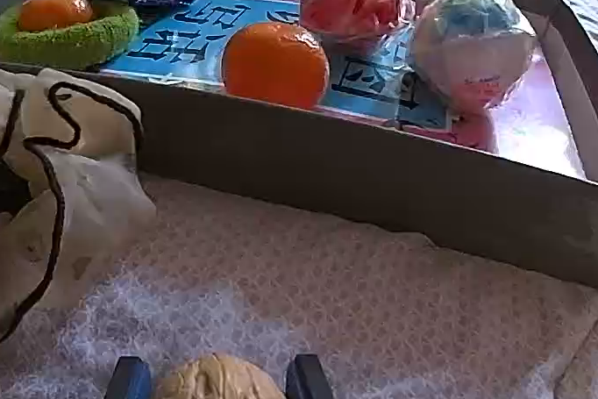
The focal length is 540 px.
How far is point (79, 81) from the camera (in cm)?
14.3
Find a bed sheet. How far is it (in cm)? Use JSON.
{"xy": [511, 374], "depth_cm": 12.6}
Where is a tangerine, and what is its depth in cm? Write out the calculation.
Position in the image: (272, 61)
Endpoints: (224, 52), (328, 72)
Apparent size = sqrt((328 - 224)^2 + (72 - 52)^2) = 106 px
Physical size: about 4.0 cm
Distance = focal length * physical size / apparent size = 540 * 4.0 / 106 = 20.4 cm
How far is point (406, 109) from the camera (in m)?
0.215
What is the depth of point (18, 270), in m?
0.125
